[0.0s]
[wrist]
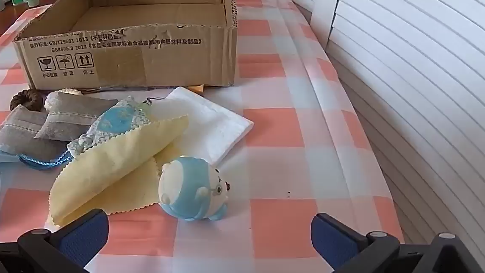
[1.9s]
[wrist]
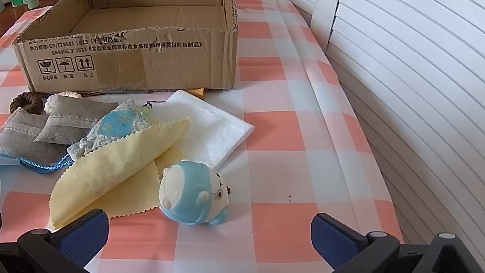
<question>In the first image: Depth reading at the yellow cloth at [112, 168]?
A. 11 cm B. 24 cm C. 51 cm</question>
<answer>B.</answer>
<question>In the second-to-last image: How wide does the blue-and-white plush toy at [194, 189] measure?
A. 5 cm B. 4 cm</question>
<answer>A.</answer>
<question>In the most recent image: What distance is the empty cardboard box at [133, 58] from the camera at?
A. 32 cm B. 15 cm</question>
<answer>A.</answer>
